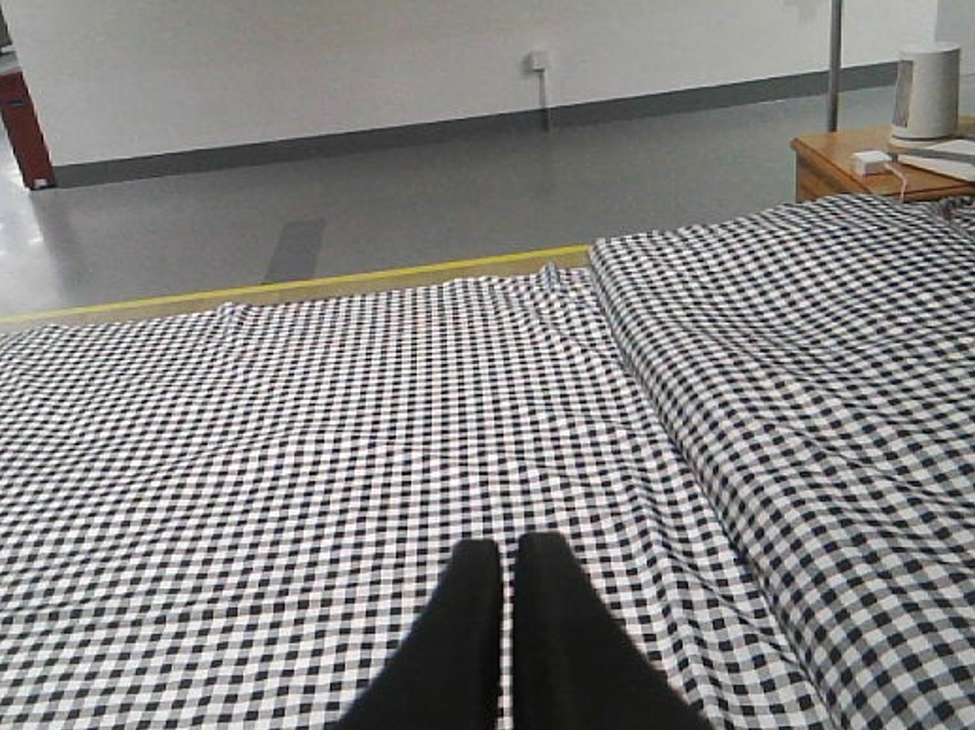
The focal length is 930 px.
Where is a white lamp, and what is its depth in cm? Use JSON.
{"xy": [968, 161], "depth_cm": 171.0}
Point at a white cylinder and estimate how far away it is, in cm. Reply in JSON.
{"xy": [930, 68], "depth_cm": 179.8}
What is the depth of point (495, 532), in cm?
87.4
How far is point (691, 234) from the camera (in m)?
1.36
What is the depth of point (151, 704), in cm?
72.1
